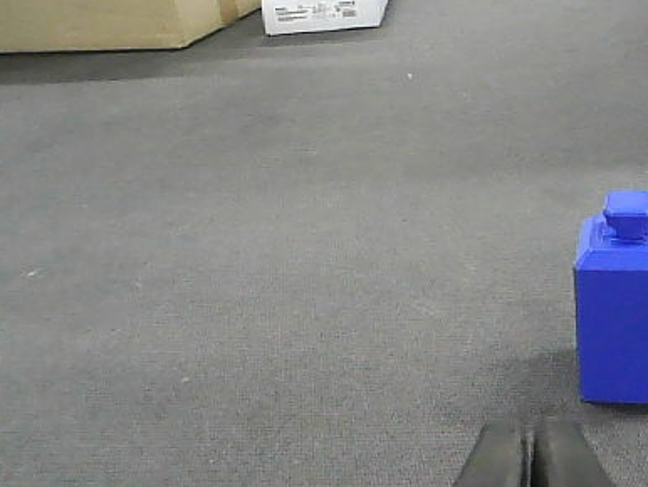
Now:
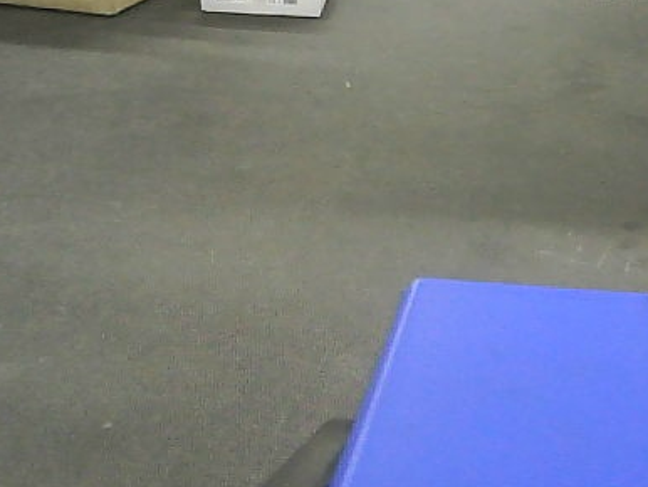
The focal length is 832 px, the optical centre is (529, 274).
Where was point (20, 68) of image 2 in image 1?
[99, 98]
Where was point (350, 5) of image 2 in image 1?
[407, 14]
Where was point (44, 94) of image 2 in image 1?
[121, 116]
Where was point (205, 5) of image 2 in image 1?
[269, 28]
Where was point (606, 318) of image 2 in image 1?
moved
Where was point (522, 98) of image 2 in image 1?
[587, 65]
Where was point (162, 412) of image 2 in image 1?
[239, 364]
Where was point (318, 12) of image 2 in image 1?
[377, 22]
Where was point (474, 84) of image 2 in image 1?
[536, 60]
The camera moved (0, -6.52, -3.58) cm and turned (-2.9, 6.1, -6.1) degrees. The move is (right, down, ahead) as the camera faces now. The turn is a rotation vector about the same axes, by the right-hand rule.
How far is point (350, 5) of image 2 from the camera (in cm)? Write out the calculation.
Same point in image 1: (407, 14)
Lens distortion: small
Without the rotation = (407, 14) rotated by (2.9, -6.1, 6.1) degrees = (344, -56)
Disparity in y = -56 - 5 = -61 px
Pixels from centre = -56 - 274 = -330 px
Depth = (focal length × move down - pixels from centre × move ahead) / disparity = (832 × (-6.52) - (-330) × (-3.58)) / (-61) = (-5424.64 - 1181.4) / (-61) = -6606.04 / (-61) = 108.3 cm
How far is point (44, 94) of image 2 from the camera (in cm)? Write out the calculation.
Same point in image 1: (121, 116)
Lens distortion: small
Without the rotation = (121, 116) rotated by (2.9, -6.1, 6.1) degrees = (22, 10)
Disparity in y = 10 - 94 = -84 px
Pixels from centre = 10 - 274 = -264 px
Depth = (focal length × move down - pixels from centre × move ahead) / disparity = (832 × (-6.52) - (-264) × (-3.58)) / (-84) = (-5424.64 - 945.12) / (-84) = -6369.76 / (-84) = 75.8 cm
